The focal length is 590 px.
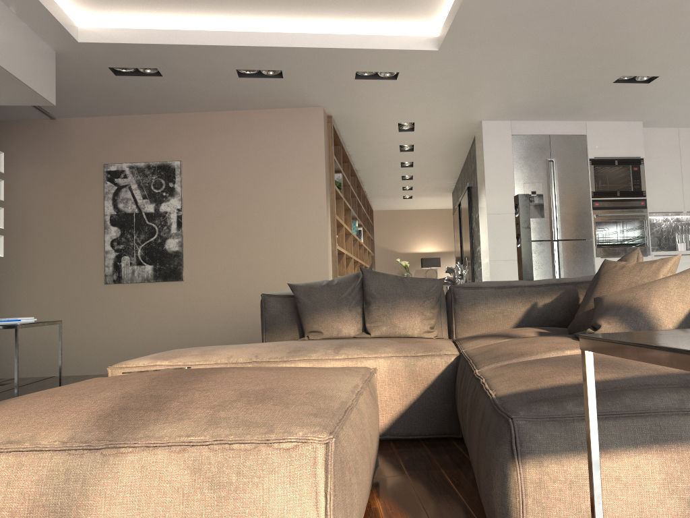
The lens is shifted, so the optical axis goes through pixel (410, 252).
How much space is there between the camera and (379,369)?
2.56m

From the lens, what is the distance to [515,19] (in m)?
4.09

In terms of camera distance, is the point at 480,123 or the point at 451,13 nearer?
the point at 451,13

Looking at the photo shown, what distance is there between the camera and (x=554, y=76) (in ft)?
17.2

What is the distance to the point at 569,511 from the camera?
1191mm

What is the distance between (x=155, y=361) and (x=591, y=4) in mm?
3410

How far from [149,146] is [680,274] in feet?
17.2

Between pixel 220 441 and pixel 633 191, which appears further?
pixel 633 191

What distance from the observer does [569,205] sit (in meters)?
6.58

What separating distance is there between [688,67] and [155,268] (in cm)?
520

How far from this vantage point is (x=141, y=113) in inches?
227

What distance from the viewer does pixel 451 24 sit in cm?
414

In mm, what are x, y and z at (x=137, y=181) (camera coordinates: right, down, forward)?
(-2637, -697, 5740)

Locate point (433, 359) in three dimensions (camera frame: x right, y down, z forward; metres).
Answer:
(0.10, 0.46, 2.57)

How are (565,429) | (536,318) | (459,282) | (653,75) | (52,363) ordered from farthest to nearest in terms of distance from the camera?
(52,363), (653,75), (459,282), (536,318), (565,429)

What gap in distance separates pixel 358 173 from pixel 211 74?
427 centimetres

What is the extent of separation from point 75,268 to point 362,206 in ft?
16.0

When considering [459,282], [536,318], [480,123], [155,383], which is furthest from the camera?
[480,123]

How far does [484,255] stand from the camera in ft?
22.2

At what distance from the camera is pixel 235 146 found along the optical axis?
5.78 metres

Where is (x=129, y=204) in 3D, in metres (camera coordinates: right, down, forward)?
(-2.71, -0.47, 5.72)

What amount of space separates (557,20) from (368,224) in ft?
25.4

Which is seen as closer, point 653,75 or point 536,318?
point 536,318
